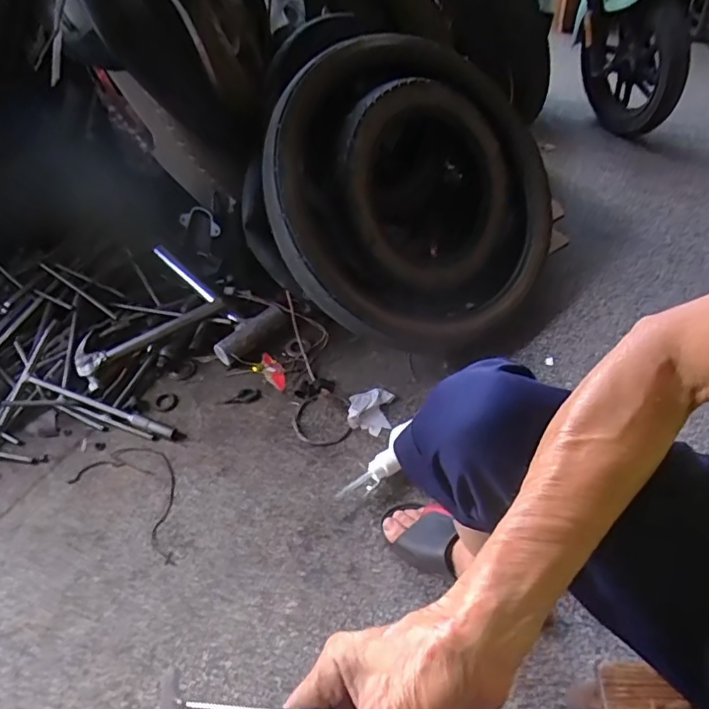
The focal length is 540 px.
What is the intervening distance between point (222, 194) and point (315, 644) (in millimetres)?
904

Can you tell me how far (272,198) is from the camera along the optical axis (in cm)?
87.7

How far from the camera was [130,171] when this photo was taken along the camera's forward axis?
45.93 inches

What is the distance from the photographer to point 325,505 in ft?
2.710

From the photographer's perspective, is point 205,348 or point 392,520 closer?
point 392,520

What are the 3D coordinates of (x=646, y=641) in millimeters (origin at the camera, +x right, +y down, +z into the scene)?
(213, 209, 395)

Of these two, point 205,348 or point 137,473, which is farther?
point 205,348

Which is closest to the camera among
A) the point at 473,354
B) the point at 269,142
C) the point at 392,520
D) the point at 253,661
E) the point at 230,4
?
the point at 253,661

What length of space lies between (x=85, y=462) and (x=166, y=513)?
0.195 metres

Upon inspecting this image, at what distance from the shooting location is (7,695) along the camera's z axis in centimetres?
68.9

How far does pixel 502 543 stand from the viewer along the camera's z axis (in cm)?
28.3

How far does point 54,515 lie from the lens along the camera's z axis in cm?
86.0

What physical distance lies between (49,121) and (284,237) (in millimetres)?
636

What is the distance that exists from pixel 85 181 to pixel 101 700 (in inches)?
38.78

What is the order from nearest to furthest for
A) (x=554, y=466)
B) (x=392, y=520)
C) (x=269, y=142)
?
(x=554, y=466)
(x=392, y=520)
(x=269, y=142)

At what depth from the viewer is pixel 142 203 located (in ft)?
3.921

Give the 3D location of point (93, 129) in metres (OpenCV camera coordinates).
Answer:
(-0.537, -0.463, 1.114)

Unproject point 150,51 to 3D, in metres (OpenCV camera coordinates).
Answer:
(-0.350, -0.521, 0.932)

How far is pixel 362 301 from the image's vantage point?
89.6 centimetres

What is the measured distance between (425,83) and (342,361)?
21.77 inches

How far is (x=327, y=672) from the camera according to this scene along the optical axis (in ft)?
0.904

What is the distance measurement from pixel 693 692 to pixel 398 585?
1.309ft

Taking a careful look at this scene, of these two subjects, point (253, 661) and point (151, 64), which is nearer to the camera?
point (253, 661)
